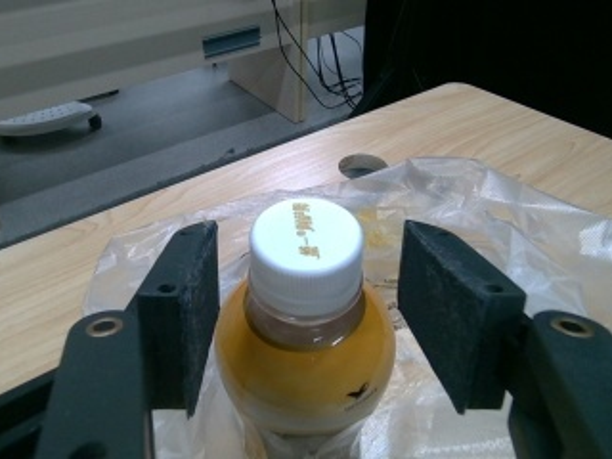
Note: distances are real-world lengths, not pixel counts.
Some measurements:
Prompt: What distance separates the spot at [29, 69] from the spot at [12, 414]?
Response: Somewhere around 51.0 in.

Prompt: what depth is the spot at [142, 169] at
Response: Roughly 56.9 in from the viewpoint.

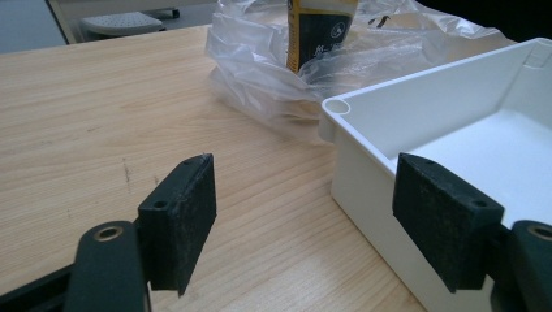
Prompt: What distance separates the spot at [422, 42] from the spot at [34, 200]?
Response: Somewhere around 12.8 in.

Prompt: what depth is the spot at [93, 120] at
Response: Roughly 11.1 in from the viewpoint.

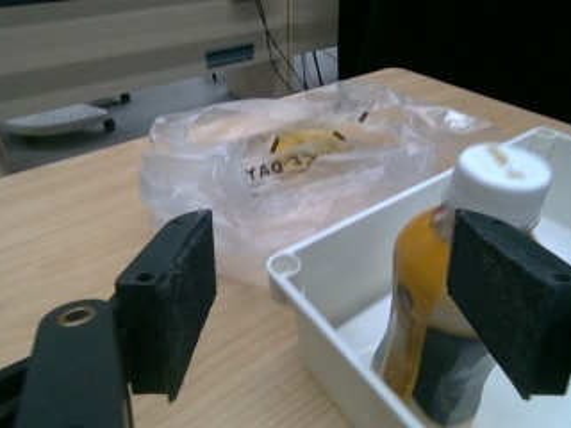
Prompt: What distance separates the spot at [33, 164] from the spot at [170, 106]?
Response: Somewhere around 28.5 in.

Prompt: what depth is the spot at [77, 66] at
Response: Roughly 49.7 in from the viewpoint.

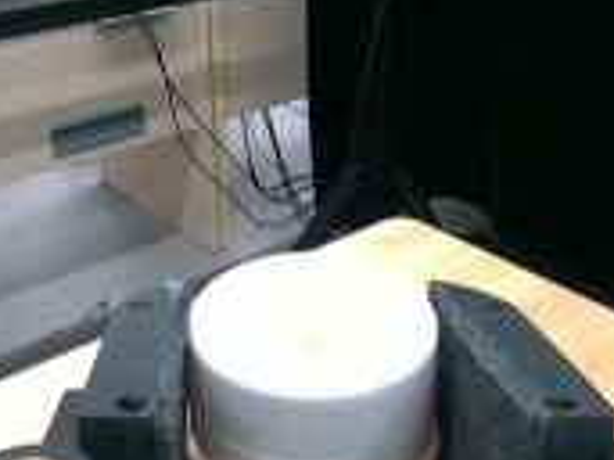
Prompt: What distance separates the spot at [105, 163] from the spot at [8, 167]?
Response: Somewhere around 27.9 in.

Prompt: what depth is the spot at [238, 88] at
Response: Roughly 70.8 in from the viewpoint.

